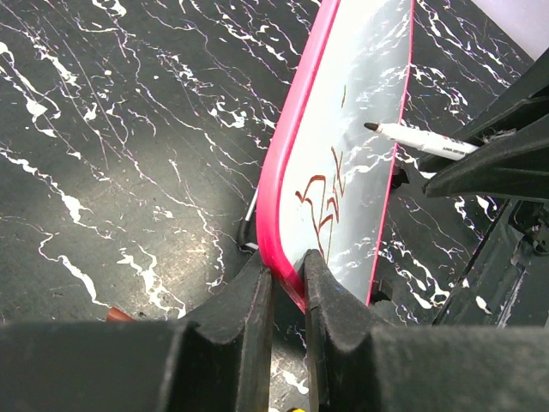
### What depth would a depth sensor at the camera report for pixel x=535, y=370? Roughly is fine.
Approx. 3 centimeters

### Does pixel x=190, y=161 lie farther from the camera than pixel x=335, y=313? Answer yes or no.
Yes

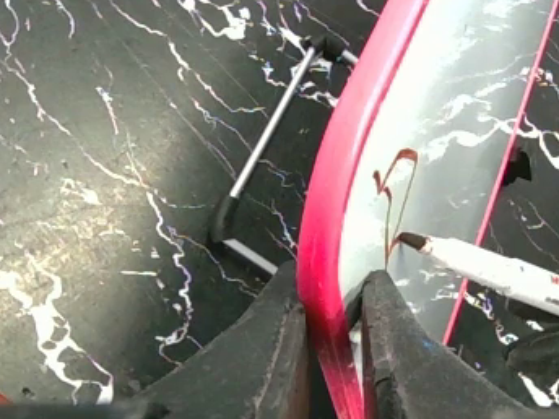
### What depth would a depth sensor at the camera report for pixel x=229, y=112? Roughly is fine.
Approx. 40 centimeters

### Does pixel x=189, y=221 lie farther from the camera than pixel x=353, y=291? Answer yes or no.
Yes

